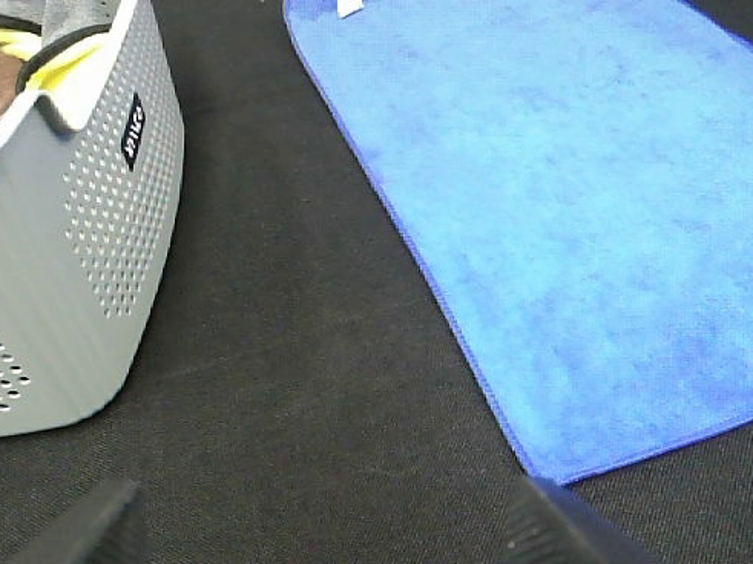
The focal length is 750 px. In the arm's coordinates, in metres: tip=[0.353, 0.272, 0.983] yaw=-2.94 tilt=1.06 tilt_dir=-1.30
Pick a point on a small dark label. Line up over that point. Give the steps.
Small dark label: at (134, 129)
Going straight down, the gripper lands: below the image
Offset right in the image ≈ -0.134 m
Offset up in the image ≈ 0.350 m
Image right, in the arm's axes = (cos(yaw), sin(yaw)) = (cos(-2.94), sin(-2.94)) = (-0.980, -0.200)
Image up, in the arm's axes = (-sin(yaw), cos(yaw)) = (0.200, -0.980)
Move = offset right × image right + offset up × image up = -0.134 × (-0.980, -0.200) + 0.350 × (0.200, -0.980) = (0.201, -0.316) m
Goal = tip + move = (0.353, 0.272) + (0.201, -0.316) = (0.554, -0.044) m
Length of the move = √(0.201² + (-0.316)²) = 0.375 m
Lined up to begin with (within 0.02 m)? 0.375 ≥ 0.02, so no
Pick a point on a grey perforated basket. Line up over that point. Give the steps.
Grey perforated basket: at (66, 276)
Going straight down, the gripper lands: below the image
Offset right in the image ≈ -0.145 m
Offset up in the image ≈ 0.215 m
Image right, in the arm's axes = (cos(yaw), sin(yaw)) = (cos(-2.94), sin(-2.94)) = (-0.980, -0.200)
Image up, in the arm's axes = (-sin(yaw), cos(yaw)) = (0.200, -0.980)
Move = offset right × image right + offset up × image up = -0.145 × (-0.980, -0.200) + 0.215 × (0.200, -0.980) = (0.185, -0.182) m
Goal = tip + move = (0.353, 0.272) + (0.185, -0.182) = (0.538, 0.090) m
Length of the move = √(0.185² + (-0.182)²) = 0.260 m
Lined up to begin with (within 0.02 m)? 0.260 ≥ 0.02, so no
